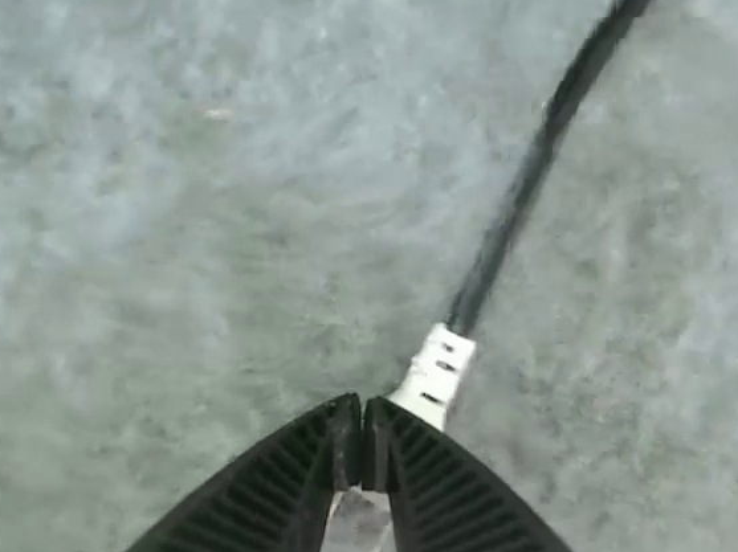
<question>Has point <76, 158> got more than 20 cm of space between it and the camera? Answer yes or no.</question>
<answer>no</answer>
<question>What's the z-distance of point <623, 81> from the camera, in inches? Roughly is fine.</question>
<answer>approximately 4 in</answer>
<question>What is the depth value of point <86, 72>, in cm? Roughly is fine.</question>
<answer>approximately 10 cm</answer>
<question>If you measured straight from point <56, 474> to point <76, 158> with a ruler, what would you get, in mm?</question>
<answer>approximately 65 mm</answer>
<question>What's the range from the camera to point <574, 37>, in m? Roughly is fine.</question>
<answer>approximately 0.11 m</answer>
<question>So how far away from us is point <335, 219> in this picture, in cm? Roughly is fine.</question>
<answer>approximately 11 cm</answer>
